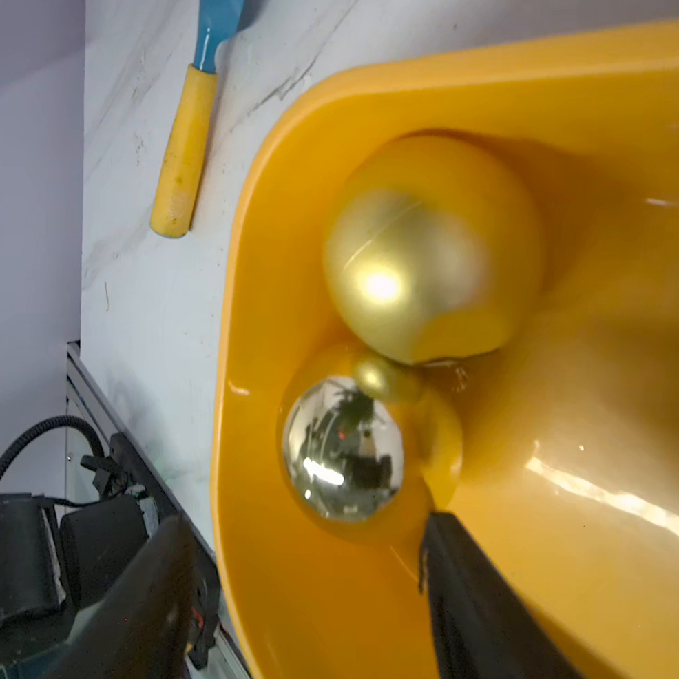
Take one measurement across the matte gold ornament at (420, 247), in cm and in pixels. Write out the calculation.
Real size ~ 5.4 cm
Opposite edges: (335, 220), (540, 287)
Size in the image = sqrt((540 - 335)**2 + (287 - 220)**2) = 216 px
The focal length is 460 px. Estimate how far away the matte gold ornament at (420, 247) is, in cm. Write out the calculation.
Distance = focal length * real size / size in the image = 460 * 5.4 / 216 = 11.5 cm
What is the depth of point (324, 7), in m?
0.204
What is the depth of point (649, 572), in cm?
11.7
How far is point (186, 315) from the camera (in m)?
0.328
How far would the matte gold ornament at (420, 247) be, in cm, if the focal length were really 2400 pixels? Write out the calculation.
Distance = focal length * real size / size in the image = 2400 * 5.4 / 216 = 60.0 cm
